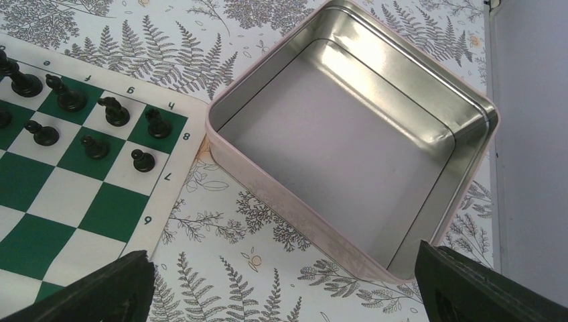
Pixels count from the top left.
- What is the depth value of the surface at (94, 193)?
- About 0.215 m
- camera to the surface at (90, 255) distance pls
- About 0.201 m
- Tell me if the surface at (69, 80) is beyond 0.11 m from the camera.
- Yes
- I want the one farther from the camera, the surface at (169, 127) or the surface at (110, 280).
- The surface at (169, 127)
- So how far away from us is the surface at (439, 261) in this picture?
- About 0.081 m
